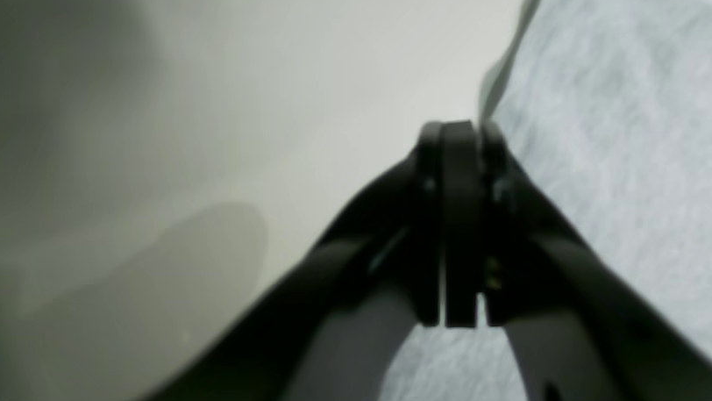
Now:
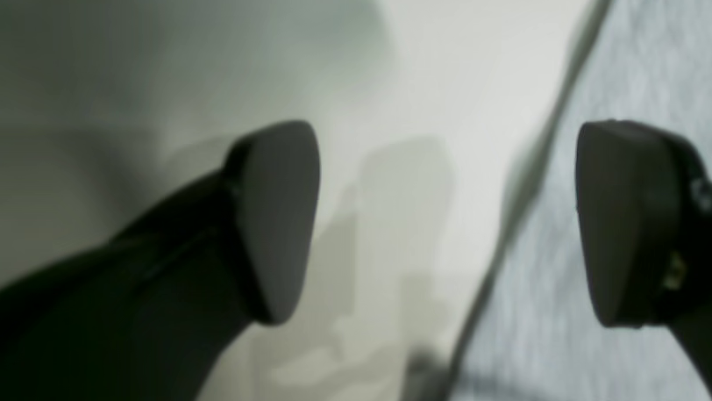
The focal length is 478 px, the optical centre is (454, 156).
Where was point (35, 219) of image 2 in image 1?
[129, 99]
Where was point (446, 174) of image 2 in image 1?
[445, 83]
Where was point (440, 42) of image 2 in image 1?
out of view
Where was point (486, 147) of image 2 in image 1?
[473, 66]
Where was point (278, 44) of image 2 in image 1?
out of view
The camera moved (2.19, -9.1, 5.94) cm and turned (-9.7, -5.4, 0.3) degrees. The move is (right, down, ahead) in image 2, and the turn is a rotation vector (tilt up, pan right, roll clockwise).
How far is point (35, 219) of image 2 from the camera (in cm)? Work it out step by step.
Match in image 1: (129, 99)
Lens distortion: small
With the camera's turn undone = (129, 99) rotated by (9.7, 5.4, -0.3) degrees = (181, 22)
Parallax in y = 22 − 219 = -197 px
Pixels from centre = 22 − 156 = -134 px
Depth = (focal length × move down − pixels from centre × move ahead) ÷ parallax = (478 × (-9.1) − (-134) × 5.94) ÷ (-197) = (-4349.8 − (-795.96)) ÷ (-197) = -3553.84 ÷ (-197) = 18.0 cm
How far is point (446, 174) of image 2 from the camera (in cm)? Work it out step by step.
Match in image 1: (445, 83)
Lens distortion: small
With the camera's turn undone = (445, 83) rotated by (9.7, 5.4, -0.3) degrees = (490, -3)
Parallax in y = -3 − 174 = -177 px
Pixels from centre = -3 − 156 = -159 px
Depth = (focal length × move down − pixels from centre × move ahead) ÷ parallax = (478 × (-9.1) − (-159) × 5.94) ÷ (-177) = (-4349.8 − (-944.46)) ÷ (-177) = -3405.34 ÷ (-177) = 19.2 cm
